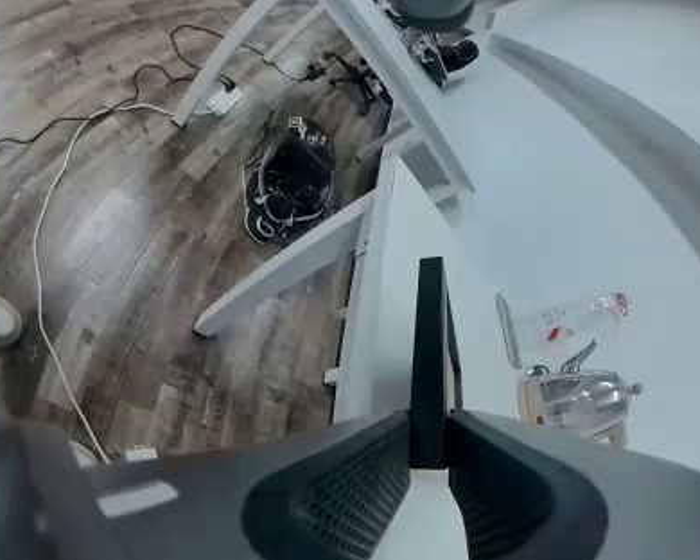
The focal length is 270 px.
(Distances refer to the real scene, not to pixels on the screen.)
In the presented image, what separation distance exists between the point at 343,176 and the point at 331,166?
11.95 inches

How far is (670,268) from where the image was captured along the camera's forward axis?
0.373m

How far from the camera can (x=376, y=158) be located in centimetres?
219.7

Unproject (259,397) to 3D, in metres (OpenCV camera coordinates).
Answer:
(-0.308, 0.375, 0.868)

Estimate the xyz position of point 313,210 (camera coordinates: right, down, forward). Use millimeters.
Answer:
(-187, -336, 1346)

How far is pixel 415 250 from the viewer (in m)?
0.307

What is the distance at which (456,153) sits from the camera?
0.932m

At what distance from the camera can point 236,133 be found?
1249 millimetres

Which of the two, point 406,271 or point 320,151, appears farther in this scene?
point 320,151

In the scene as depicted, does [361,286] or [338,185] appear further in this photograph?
[338,185]

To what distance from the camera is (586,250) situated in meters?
0.590

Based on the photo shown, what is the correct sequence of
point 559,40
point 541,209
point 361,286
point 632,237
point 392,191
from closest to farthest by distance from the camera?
point 361,286, point 392,191, point 632,237, point 541,209, point 559,40

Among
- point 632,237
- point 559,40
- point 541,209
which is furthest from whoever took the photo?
point 559,40

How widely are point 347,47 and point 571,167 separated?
304.9 cm

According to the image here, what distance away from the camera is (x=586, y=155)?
2.417 ft

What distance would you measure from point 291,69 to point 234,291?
76.44 inches

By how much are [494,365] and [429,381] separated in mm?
353

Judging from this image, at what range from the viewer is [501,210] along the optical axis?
92.2 cm

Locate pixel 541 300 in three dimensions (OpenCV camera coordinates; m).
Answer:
(0.535, 0.061, 0.633)

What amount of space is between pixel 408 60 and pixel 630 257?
111.5 cm

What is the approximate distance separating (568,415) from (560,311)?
26.8 cm

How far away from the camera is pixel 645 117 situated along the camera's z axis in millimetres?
493

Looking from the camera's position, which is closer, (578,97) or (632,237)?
(632,237)
